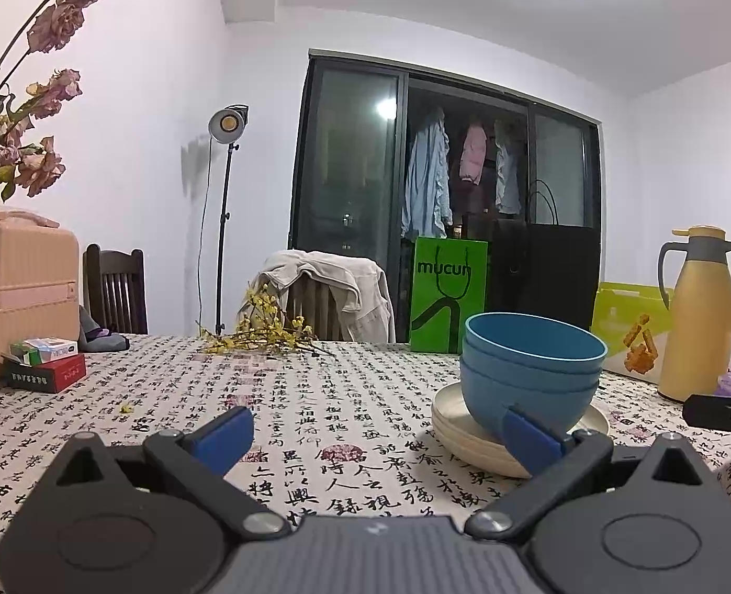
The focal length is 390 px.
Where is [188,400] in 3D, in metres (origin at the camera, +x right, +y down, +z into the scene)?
(-0.243, 0.138, 0.482)

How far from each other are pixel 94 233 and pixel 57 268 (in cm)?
54.0

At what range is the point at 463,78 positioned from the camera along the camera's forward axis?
2.467 meters

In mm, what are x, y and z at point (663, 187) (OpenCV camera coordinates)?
(2411, -930, 2414)

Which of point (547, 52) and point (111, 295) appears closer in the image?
point (111, 295)

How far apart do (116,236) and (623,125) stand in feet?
12.495

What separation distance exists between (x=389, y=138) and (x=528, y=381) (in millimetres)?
2453

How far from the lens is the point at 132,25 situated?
0.934 meters

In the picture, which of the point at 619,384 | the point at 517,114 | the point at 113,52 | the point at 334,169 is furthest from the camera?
the point at 517,114

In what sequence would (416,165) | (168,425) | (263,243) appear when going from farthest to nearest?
(416,165)
(263,243)
(168,425)

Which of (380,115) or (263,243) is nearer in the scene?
(263,243)

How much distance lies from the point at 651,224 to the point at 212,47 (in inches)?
136.81

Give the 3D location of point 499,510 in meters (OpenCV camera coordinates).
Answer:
(0.025, 0.040, 0.063)

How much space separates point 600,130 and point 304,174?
8.182 ft

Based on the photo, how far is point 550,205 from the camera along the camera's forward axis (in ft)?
9.053

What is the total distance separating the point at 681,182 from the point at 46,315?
3611mm

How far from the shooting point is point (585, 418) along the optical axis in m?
0.395

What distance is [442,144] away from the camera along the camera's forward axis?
3054 mm

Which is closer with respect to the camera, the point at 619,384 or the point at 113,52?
the point at 619,384

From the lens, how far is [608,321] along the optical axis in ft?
2.569

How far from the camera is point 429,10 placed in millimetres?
2202

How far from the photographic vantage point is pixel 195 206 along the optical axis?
205.2cm

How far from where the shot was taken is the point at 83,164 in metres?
0.875
